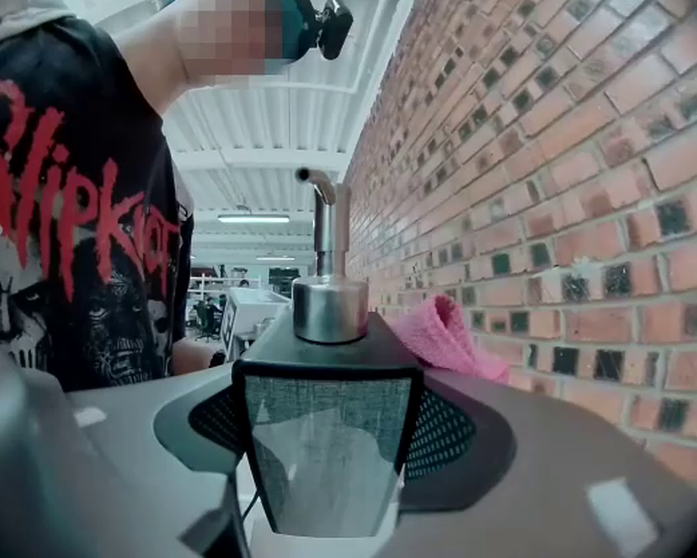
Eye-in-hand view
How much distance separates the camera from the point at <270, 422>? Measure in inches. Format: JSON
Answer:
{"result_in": 2.5}
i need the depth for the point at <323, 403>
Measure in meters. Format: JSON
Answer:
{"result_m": 0.063}
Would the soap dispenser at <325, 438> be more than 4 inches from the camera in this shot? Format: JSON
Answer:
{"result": false}
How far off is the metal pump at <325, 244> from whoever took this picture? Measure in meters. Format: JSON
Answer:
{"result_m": 0.088}
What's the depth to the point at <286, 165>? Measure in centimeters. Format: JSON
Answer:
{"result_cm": 207.7}
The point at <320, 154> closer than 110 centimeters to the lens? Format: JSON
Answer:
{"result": false}
